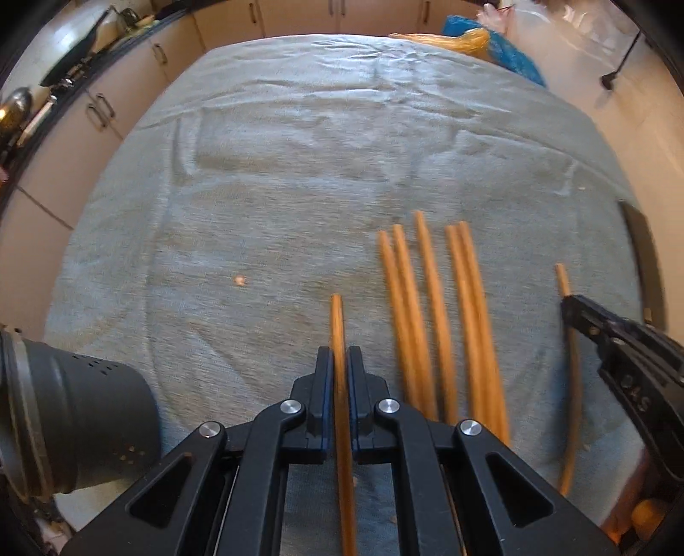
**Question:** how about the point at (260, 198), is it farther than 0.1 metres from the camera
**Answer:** yes

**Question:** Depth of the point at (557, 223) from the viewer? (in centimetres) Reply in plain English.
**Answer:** The point at (557, 223) lies at roughly 15.5 centimetres from the camera.

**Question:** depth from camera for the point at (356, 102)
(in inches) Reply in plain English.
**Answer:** Measured from the camera, the point at (356, 102) is 7.5 inches away.

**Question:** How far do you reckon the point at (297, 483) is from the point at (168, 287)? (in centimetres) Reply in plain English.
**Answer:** Taking depth into account, the point at (297, 483) and the point at (168, 287) are 13.7 centimetres apart.

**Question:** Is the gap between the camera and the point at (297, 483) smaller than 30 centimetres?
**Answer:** yes

